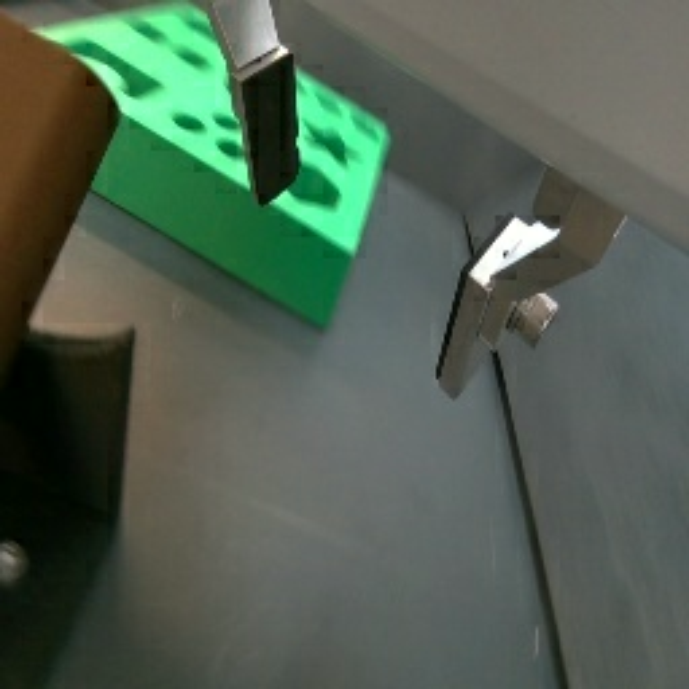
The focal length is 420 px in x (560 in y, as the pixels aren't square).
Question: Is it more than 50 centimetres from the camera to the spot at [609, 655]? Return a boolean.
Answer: false

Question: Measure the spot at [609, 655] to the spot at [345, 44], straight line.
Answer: 46.9 centimetres

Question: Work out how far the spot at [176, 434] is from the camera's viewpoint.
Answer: 19.9 centimetres

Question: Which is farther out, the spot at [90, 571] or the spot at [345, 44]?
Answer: the spot at [345, 44]

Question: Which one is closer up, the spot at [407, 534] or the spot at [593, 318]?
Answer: the spot at [407, 534]

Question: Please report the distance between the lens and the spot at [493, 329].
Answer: 12.1 centimetres

